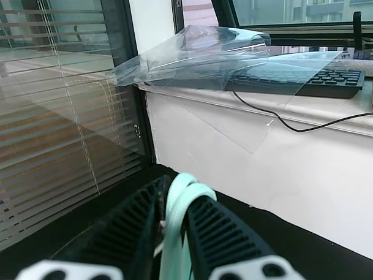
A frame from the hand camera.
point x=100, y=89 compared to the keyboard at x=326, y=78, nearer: the keyboard at x=326, y=78
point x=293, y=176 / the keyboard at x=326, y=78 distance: 19.0 cm
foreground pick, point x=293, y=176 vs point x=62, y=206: point x=293, y=176
